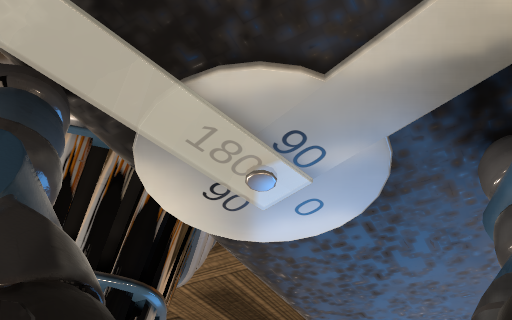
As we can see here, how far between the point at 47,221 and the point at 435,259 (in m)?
0.151

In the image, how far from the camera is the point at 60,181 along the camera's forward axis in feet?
0.316

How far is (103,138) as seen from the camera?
136 millimetres

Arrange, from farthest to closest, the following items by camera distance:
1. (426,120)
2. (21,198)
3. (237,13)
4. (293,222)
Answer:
(293,222) → (426,120) → (237,13) → (21,198)

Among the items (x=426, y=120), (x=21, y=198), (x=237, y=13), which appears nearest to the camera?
(x=21, y=198)

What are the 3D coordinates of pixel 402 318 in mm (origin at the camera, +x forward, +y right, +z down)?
(218, 74, 80)

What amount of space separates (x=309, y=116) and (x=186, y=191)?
0.051 metres

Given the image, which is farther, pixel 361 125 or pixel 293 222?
pixel 293 222

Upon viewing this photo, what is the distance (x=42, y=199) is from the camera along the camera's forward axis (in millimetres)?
85

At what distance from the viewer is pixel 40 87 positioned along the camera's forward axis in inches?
4.09

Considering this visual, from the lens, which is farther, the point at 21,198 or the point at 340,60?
the point at 340,60

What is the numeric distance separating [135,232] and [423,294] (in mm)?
387

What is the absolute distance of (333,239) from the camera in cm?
16.8

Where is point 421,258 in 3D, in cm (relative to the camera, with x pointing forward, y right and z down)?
(17.5, 6.7, 4.0)

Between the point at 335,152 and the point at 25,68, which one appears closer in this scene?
the point at 25,68

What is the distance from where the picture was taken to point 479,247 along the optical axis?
0.166 meters

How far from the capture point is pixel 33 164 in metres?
0.088

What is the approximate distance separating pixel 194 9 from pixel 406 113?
2.39 inches

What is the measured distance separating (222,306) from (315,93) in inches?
54.93

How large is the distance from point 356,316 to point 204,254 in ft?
2.077

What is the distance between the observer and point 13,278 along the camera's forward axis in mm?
60

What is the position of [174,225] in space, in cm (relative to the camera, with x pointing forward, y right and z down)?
(55.0, -10.4, 8.3)

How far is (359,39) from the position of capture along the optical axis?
10.3 centimetres
